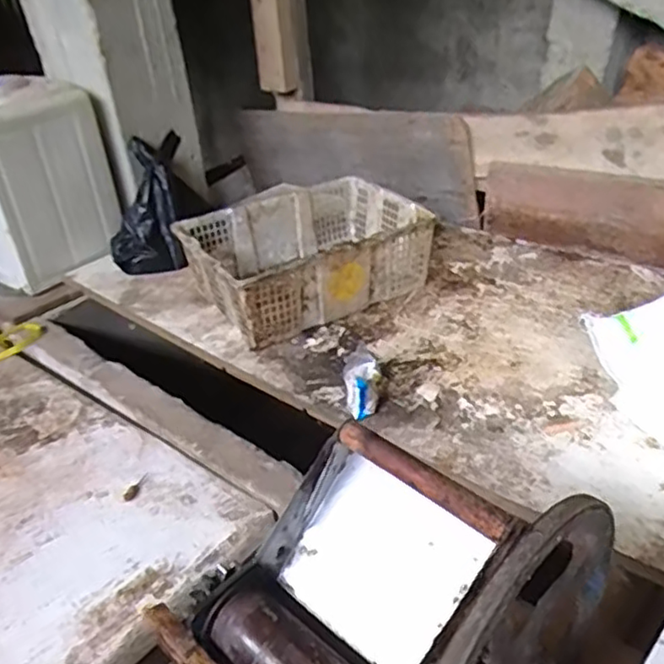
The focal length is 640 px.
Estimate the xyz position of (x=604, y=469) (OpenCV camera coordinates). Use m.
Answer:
(0.385, 0.194, 0.910)

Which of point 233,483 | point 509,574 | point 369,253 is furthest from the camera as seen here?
point 369,253

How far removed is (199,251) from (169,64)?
27.35 inches

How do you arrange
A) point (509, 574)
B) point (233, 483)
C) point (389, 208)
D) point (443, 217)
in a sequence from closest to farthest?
point (509, 574)
point (233, 483)
point (389, 208)
point (443, 217)

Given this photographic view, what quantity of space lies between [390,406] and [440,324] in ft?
0.912

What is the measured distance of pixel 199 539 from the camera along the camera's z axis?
90.2 centimetres

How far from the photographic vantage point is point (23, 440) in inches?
44.56

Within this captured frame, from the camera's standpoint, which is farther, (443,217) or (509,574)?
(443,217)

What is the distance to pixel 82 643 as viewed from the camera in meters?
0.778

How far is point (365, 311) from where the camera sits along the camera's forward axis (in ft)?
4.379

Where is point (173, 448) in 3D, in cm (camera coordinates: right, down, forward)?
(-26.5, 19.4, 107.7)

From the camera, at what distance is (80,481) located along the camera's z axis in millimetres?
1025

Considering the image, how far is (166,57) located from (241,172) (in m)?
0.552

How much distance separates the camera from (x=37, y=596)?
83.8cm

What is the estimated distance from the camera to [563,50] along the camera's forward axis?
259.0 centimetres

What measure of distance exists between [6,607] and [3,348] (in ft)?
2.284

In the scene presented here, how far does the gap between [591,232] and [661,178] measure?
185 mm

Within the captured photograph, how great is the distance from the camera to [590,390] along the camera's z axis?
106.3 cm

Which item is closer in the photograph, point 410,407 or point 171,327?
point 410,407

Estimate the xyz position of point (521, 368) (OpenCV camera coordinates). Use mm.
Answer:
(333, 64, 1130)

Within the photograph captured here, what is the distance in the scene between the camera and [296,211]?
1521mm

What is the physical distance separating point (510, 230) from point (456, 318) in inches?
17.59

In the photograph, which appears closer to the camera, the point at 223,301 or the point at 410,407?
the point at 410,407
